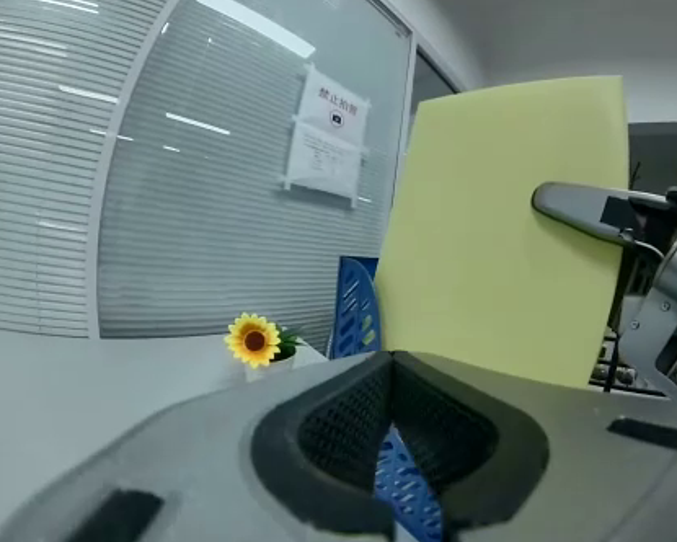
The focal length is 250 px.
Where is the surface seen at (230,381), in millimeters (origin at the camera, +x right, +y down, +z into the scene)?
(-242, 246, 536)

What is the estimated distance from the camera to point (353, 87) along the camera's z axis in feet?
2.945

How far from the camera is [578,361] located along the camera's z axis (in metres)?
0.117

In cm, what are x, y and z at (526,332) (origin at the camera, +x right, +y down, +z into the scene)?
(13.6, 5.1, 15.1)

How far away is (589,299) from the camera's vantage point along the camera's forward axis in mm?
115

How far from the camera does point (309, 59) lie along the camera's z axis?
2.485 feet

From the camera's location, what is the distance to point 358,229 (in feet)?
3.511

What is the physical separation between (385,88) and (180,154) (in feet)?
3.193

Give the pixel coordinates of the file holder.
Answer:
(356, 307)

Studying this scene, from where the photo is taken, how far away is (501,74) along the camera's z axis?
153.9 centimetres

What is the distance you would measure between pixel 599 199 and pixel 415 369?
16.0cm

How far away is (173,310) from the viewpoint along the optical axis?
701 millimetres

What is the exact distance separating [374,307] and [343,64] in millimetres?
1080

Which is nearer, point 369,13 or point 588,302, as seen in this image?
point 588,302

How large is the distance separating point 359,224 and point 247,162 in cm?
52.9

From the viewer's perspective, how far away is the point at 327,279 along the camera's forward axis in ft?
3.335

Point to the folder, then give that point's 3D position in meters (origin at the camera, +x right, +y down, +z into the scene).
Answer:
(509, 234), at (0.140, -0.027, 0.170)

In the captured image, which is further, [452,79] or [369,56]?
[452,79]

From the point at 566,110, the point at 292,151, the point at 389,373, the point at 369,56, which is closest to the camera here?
the point at 389,373
